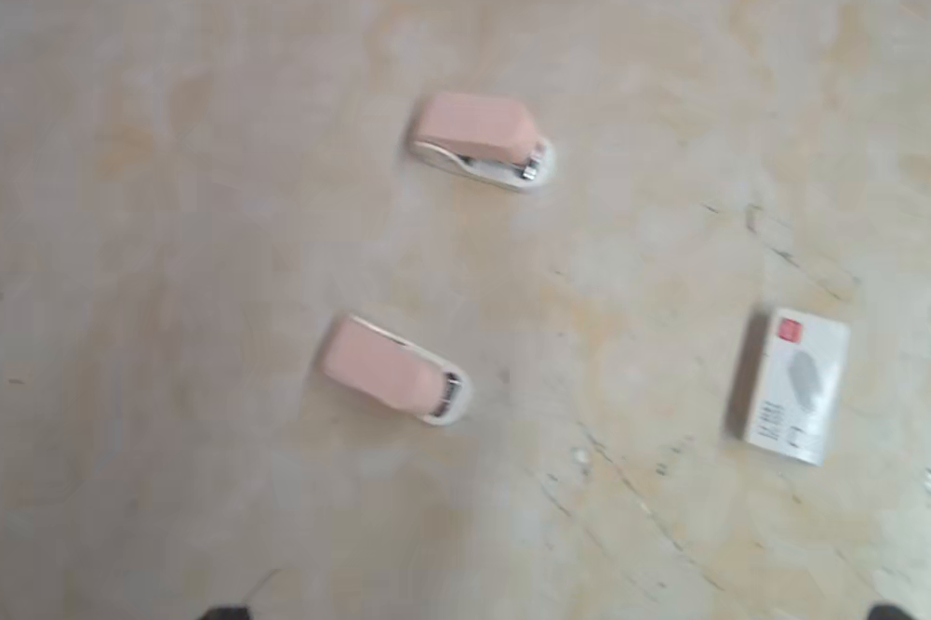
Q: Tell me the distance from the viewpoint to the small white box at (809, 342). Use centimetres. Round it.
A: I'd say 26 cm.
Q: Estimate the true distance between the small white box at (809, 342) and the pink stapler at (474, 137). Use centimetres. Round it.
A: Looks like 17 cm.
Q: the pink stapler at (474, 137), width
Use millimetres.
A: It measures about 38 mm.
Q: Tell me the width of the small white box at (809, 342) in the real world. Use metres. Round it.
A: That'd be about 0.03 m.
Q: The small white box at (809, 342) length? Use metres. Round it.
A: Approximately 0.06 m.
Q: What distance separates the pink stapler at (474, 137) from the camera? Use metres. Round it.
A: The depth is 0.29 m.
